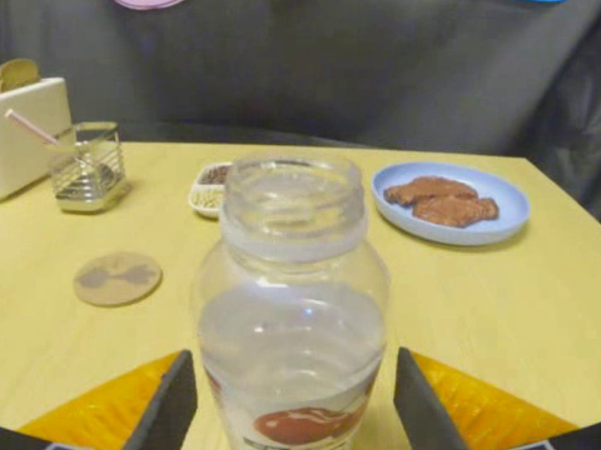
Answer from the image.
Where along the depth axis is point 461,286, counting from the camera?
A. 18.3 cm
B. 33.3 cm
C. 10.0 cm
B
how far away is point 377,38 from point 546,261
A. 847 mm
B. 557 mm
B
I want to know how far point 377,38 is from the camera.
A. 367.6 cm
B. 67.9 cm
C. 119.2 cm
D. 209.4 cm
B
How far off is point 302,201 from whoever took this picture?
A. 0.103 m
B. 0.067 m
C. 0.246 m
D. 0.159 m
A
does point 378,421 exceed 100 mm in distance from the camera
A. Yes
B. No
A
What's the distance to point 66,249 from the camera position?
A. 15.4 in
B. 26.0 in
A
